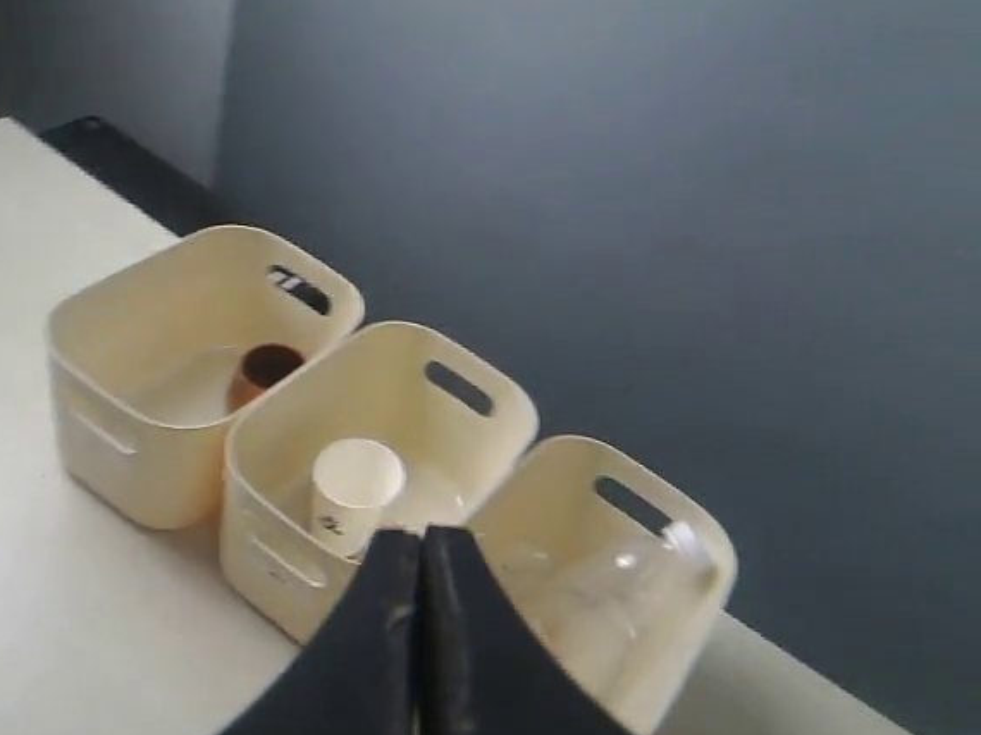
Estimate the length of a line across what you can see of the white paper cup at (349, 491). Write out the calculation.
Physical size ≈ 6.7 cm
Edges: (314, 468), (382, 514)
Size in pixels = √((382 - 314)² + (514 - 468)²) = 82 px
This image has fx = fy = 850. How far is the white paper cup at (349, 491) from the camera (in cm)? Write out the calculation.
Depth = focal length · physical size / size in pixels = 850 · 6.7 / 82 = 69.5 cm
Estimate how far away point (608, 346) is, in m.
1.130
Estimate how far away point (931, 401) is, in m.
0.944
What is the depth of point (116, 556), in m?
0.675
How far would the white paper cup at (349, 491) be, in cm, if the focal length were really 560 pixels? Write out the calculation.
Depth = focal length · physical size / size in pixels = 560 · 6.7 / 82 = 45.8 cm
